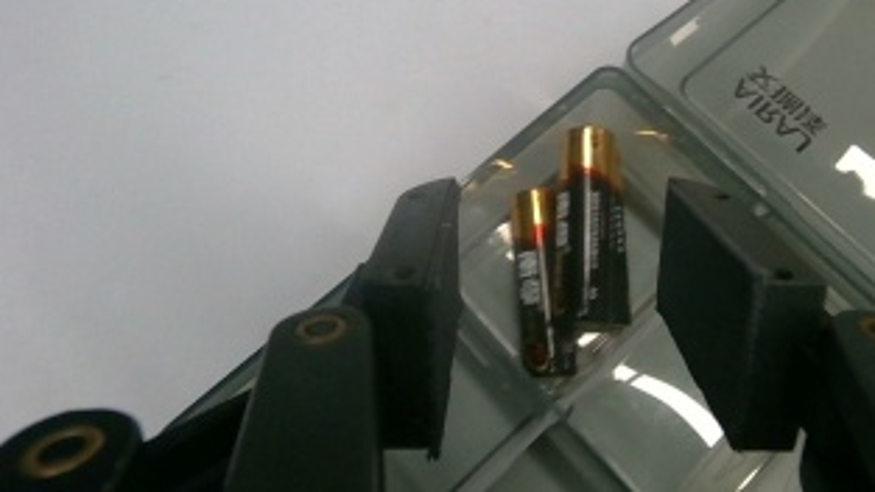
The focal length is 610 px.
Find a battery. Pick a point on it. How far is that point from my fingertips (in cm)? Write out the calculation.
Where the fingertips would meet: pixel (553, 239), depth ~ 11.2 cm
Battery: pixel (591, 211), depth ~ 15.7 cm
Ahead = object depth - fingertip depth = 15.7 - 11.2 = 4.5 cm
Right of the fingertips ~ 1.3 cm
Down from the fingertips ~ -0.5 cm
Total distance = sqrt(ahead**2 + right**2 + down**2) = sqrt(4.5**2 + 1.3**2 + (-0.5)**2) = 4.7 cm
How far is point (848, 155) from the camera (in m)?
0.176
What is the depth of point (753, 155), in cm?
16.5
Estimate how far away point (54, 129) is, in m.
0.186
